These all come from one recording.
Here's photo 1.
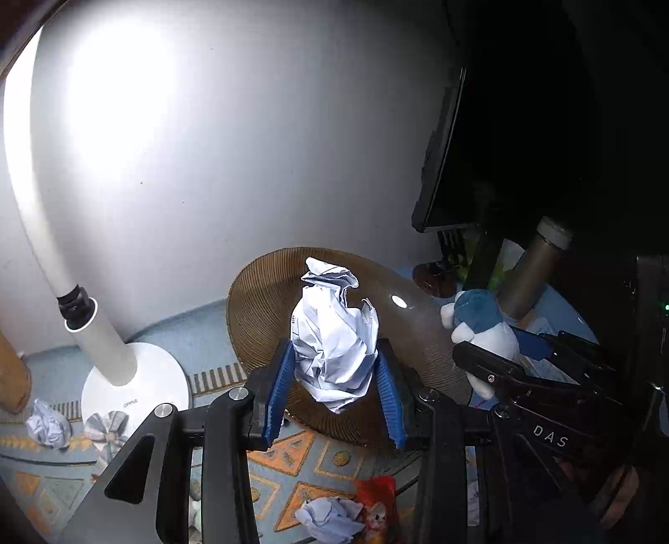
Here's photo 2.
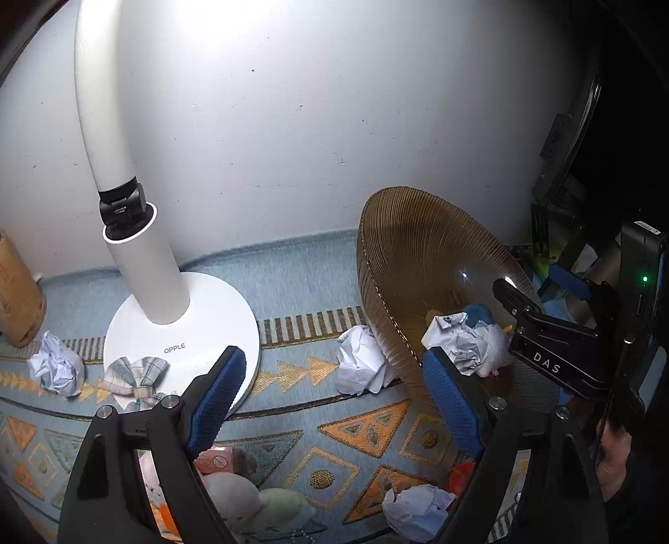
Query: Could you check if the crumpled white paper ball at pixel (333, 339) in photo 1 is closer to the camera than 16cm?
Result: Yes.
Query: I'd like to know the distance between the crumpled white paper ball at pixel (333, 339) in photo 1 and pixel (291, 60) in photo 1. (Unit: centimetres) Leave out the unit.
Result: 24.9
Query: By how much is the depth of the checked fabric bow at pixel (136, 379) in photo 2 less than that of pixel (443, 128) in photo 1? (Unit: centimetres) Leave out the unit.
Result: 4.8
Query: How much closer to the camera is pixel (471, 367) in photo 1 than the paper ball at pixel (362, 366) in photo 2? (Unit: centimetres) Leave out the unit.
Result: 3.4
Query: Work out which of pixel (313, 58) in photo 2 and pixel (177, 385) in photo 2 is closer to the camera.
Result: pixel (313, 58) in photo 2
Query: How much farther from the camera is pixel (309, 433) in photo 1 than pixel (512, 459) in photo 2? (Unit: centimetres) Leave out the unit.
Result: 19.0
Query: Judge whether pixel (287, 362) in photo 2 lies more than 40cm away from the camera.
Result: No.
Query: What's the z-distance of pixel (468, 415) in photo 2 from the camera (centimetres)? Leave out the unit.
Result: 6.6
